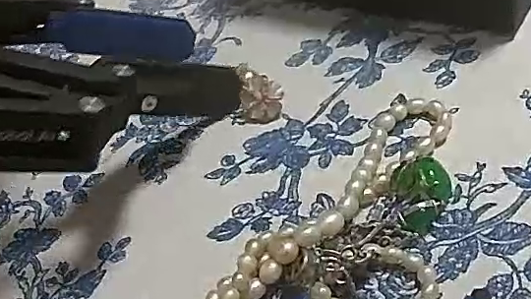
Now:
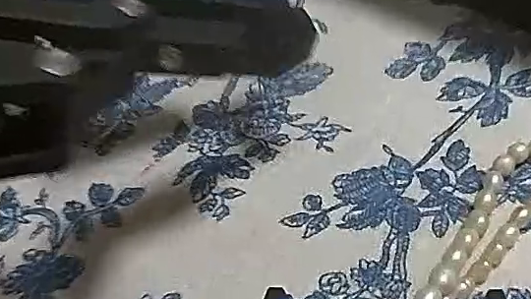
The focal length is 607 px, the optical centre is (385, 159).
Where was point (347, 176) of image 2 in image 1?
[254, 139]
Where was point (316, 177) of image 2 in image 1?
[231, 143]
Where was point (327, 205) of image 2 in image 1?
[239, 160]
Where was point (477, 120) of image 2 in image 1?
[355, 85]
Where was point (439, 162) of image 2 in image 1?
[324, 118]
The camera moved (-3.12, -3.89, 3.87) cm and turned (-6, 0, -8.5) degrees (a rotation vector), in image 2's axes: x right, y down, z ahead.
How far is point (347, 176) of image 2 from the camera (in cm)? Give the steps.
In image 1: (254, 139)
Lens distortion: small
Corrected for the turn = (254, 139) rotated by (6, 0, 8.5) degrees = (262, 56)
Parallax in y = 56 - 176 = -120 px
Pixels from centre = 56 - 159 = -103 px
Depth = (focal length × move down - pixels from centre × move ahead) / parallax = (607 × (-3.89) - (-103) × 3.87) / (-120) = (-2361.23 - (-398.61)) / (-120) = -1962.62 / (-120) = 16.4 cm
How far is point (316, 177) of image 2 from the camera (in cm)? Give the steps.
In image 1: (231, 143)
Lens distortion: small
Corrected for the turn = (231, 143) rotated by (6, 0, 8.5) degrees = (238, 56)
Parallax in y = 56 - 177 = -121 px
Pixels from centre = 56 - 159 = -103 px
Depth = (focal length × move down - pixels from centre × move ahead) / parallax = (607 × (-3.89) - (-103) × 3.87) / (-121) = (-2361.23 - (-398.61)) / (-121) = -1962.62 / (-121) = 16.2 cm
